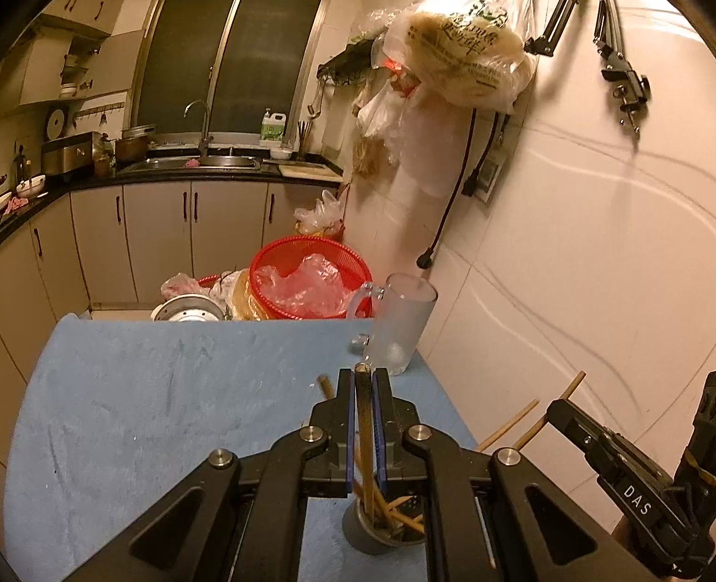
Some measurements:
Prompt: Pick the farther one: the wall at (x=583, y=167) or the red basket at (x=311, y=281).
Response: The red basket is farther.

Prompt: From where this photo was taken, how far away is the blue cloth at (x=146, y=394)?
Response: 29.8 centimetres or so.

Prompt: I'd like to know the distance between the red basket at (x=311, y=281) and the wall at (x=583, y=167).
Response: That's roughly 62.9 centimetres.

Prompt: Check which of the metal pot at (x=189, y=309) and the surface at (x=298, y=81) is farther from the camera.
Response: Farther: the surface at (x=298, y=81)

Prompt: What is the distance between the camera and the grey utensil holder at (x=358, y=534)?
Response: The depth is 19.6 centimetres.

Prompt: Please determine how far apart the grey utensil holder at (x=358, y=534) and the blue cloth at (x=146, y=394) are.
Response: I get 31.8 centimetres.

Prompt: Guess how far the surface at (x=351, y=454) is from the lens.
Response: Depth: 7.1 centimetres.

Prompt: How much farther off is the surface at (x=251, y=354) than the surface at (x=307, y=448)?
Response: About 35.0 centimetres.

